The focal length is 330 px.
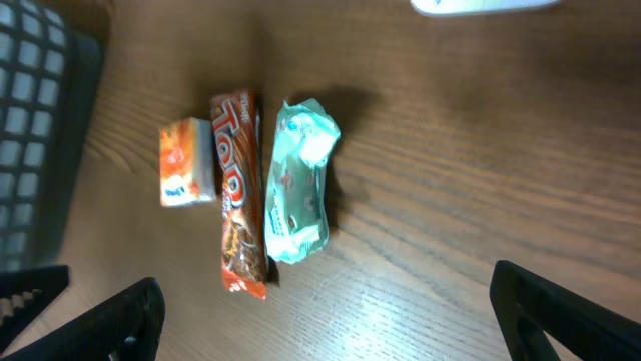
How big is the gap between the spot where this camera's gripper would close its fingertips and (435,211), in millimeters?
146

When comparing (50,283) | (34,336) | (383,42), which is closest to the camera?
(50,283)

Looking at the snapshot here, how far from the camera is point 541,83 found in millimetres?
192

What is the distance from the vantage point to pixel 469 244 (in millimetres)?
206

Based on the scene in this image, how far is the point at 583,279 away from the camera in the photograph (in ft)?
0.589

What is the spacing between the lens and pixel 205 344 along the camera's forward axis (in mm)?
305

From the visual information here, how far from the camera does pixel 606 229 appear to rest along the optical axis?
0.176 metres

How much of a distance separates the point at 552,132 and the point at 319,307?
0.196 meters

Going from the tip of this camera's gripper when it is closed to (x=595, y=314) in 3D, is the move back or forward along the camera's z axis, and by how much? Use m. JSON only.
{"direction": "back", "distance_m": 0.031}

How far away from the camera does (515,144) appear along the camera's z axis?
0.197m

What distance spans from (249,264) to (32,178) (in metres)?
0.298

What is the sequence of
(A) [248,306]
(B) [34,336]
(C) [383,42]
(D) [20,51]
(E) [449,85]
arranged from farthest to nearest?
(B) [34,336]
(D) [20,51]
(A) [248,306]
(C) [383,42]
(E) [449,85]

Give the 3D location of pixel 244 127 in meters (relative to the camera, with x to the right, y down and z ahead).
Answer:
(-0.060, -0.042, 0.267)

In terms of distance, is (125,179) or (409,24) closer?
(409,24)

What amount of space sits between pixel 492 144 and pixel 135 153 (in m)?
0.352

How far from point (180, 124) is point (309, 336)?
0.210 m

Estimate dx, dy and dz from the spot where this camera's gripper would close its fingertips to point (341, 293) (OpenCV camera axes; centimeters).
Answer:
(1.8, 5.1, 15.0)

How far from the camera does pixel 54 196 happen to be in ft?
1.302

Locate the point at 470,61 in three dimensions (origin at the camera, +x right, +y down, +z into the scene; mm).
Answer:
(99, -76, 210)

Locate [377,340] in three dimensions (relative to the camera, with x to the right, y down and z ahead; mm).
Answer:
(43, 115, 231)

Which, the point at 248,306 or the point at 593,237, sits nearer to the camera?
the point at 593,237

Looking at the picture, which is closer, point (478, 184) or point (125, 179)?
point (478, 184)

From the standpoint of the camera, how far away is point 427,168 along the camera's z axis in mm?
220

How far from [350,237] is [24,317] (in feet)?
0.635

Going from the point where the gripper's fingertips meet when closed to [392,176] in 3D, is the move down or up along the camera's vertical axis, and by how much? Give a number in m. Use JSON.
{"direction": "up", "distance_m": 0.036}

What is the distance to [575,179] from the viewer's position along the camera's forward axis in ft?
0.599

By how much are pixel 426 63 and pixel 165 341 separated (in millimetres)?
354
